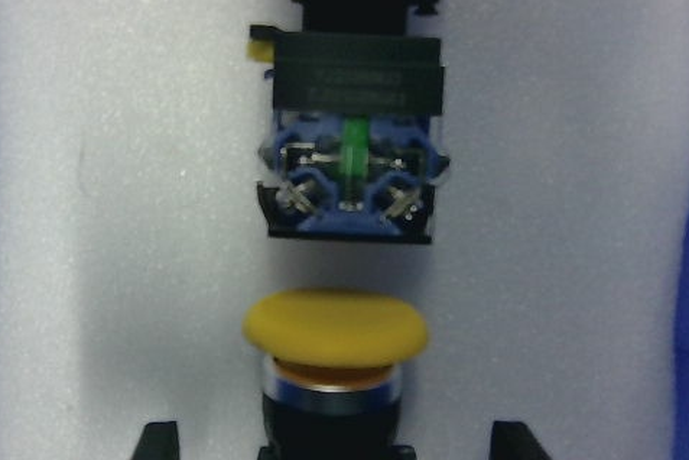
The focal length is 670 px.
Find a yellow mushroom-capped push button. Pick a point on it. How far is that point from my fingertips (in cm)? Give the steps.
Where the fingertips would meet: at (343, 448), depth ≈ 16.0 cm
Yellow mushroom-capped push button: at (350, 329), depth ≈ 13.4 cm
Forward = object depth - fingertip depth = 13.4 - 16.0 = -2.6 cm
Right of the fingertips ≈ -0.1 cm
Down from the fingertips ≈ -3.3 cm
Distance = √(forward² + right² + down²) = √((-2.6)² + (-0.1)² + (-3.3)²) = 4.2 cm
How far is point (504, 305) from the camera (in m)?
0.160
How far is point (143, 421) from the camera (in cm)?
16.3
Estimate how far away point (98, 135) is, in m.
0.156
